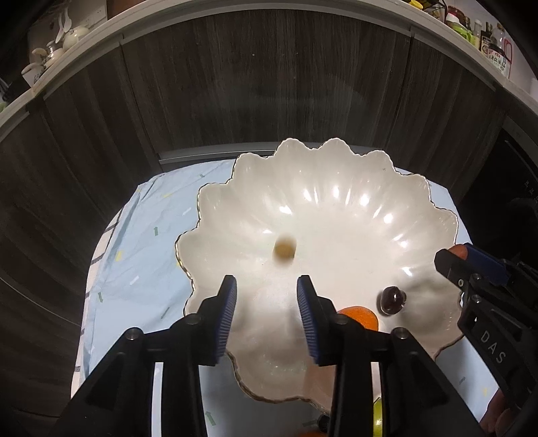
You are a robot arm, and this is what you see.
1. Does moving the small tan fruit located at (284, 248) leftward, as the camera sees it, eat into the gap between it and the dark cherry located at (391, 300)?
no
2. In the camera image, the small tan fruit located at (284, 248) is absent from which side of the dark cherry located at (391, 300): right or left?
right
